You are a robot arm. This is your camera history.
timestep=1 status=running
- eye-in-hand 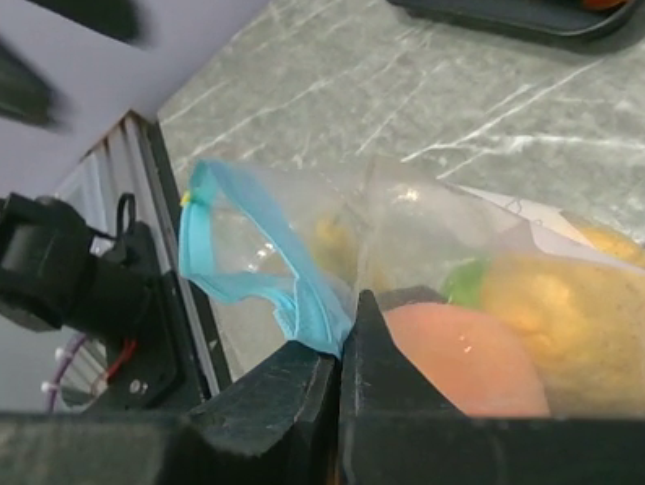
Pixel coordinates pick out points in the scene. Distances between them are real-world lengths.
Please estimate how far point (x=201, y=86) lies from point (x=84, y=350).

Roughly 300 millimetres in a straight line.

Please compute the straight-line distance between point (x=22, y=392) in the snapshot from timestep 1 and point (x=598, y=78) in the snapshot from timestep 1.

Straight line: 583 millimetres.

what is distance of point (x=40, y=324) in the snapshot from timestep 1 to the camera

It's about 494 millimetres away.

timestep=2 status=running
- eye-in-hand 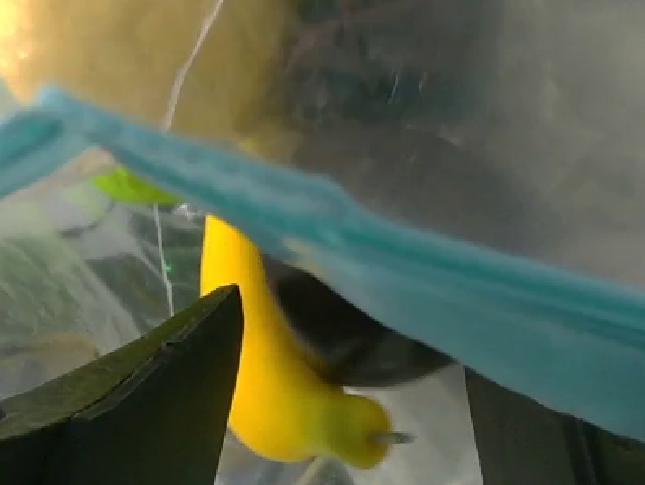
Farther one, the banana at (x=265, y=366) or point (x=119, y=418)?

The banana at (x=265, y=366) is farther.

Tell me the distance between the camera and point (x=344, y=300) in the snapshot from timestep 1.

It's 130 millimetres away.

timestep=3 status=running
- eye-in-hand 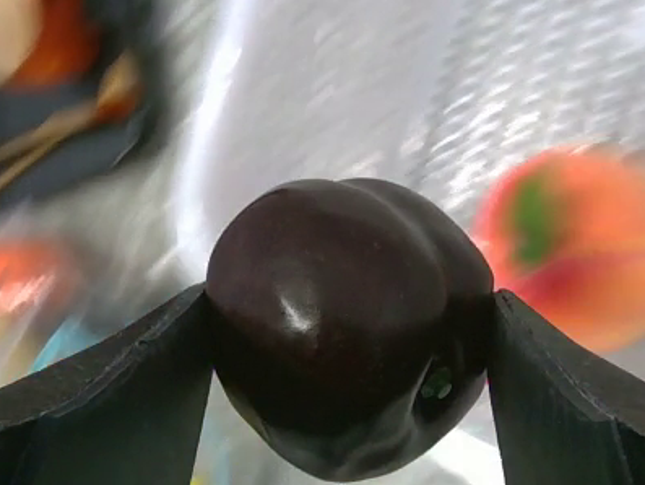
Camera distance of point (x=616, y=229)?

Maybe 203 millimetres.

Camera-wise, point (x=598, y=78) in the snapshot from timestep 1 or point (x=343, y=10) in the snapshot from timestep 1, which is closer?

Point (x=598, y=78) in the snapshot from timestep 1 is nearer.

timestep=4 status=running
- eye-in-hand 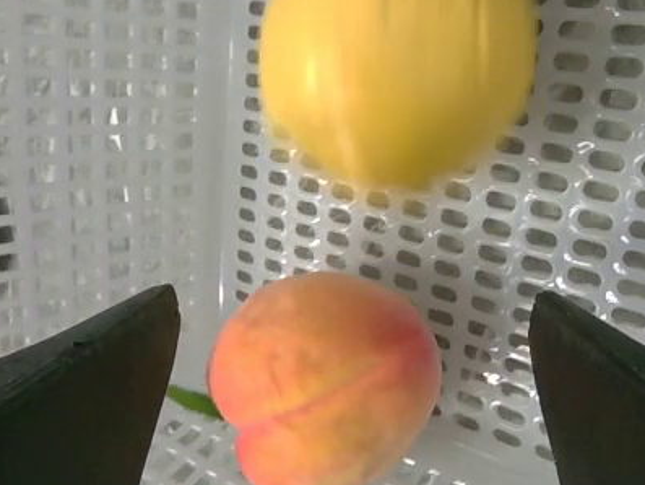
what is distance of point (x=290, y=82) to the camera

Roughly 167 millimetres from the viewpoint.

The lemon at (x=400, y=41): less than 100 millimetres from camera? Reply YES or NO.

NO.

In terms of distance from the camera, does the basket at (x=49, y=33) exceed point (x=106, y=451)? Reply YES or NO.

YES.

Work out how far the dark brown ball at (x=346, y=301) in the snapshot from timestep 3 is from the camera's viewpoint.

121 millimetres.

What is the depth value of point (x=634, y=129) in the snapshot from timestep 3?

Depth: 253 millimetres.

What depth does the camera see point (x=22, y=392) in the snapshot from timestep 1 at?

640 millimetres, roughly.

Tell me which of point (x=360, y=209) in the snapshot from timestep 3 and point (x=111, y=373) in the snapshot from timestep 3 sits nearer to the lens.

Looks like point (x=111, y=373) in the snapshot from timestep 3.

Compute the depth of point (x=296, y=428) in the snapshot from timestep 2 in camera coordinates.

It's about 169 millimetres away.

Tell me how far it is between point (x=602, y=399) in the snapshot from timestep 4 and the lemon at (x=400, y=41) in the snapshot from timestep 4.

About 94 millimetres apart.

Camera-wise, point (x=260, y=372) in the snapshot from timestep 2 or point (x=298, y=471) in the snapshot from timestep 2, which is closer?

Going with point (x=260, y=372) in the snapshot from timestep 2.

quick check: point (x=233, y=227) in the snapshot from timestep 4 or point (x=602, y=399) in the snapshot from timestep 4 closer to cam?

Looks like point (x=602, y=399) in the snapshot from timestep 4.

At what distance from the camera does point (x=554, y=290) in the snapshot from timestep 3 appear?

Approximately 206 millimetres.

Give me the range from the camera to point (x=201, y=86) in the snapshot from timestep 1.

Looks like 707 millimetres.

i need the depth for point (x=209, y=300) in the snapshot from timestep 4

The depth is 302 millimetres.

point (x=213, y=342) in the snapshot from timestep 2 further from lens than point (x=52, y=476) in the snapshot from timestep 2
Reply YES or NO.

YES.

